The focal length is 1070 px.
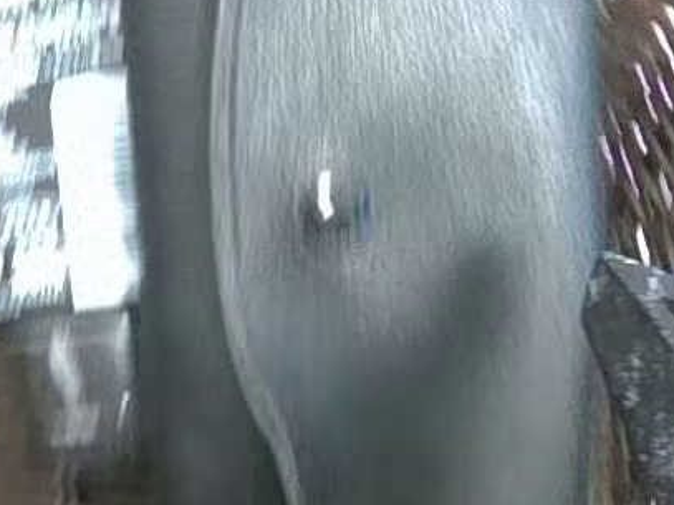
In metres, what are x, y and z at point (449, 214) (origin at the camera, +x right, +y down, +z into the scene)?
(0.016, -0.006, 0.167)

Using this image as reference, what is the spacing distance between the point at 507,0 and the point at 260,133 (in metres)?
0.042

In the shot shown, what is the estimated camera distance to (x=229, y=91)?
164 mm

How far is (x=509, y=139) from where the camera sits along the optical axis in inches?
6.62

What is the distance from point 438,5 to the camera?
168 millimetres

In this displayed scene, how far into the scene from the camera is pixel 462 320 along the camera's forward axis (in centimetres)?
16.8

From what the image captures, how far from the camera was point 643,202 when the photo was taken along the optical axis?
10.12 inches

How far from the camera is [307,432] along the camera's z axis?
0.543 feet

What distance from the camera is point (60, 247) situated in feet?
0.589

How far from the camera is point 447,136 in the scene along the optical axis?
0.549 feet

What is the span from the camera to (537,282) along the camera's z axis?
170mm

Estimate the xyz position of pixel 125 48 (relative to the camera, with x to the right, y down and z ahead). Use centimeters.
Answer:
(-3.5, -3.4, 17.5)

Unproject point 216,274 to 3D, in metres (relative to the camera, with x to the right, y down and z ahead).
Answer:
(-0.019, 0.003, 0.166)

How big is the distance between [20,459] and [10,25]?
9.6cm
